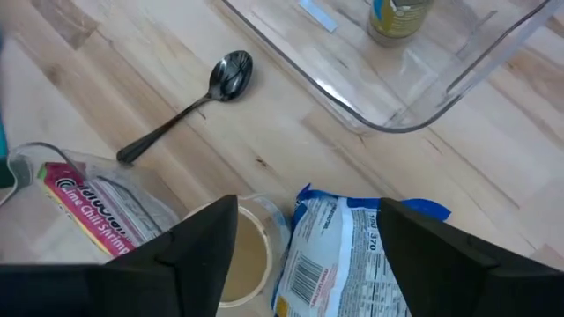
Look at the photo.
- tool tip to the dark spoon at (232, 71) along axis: 7 in
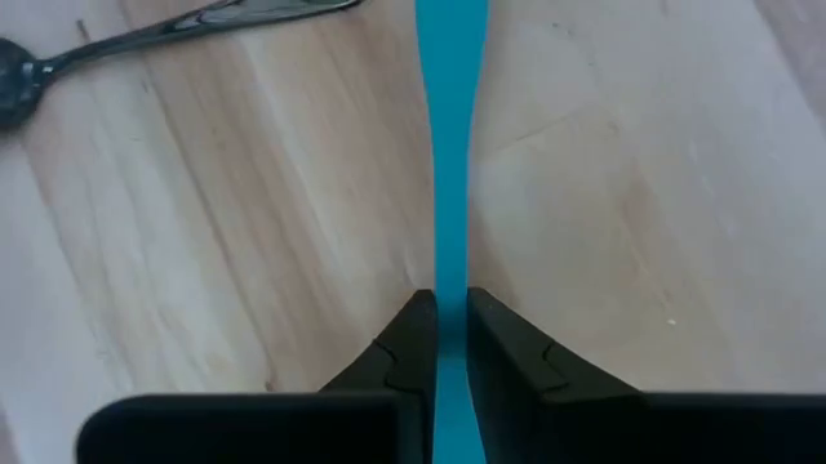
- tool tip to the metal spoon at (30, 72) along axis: 2 in
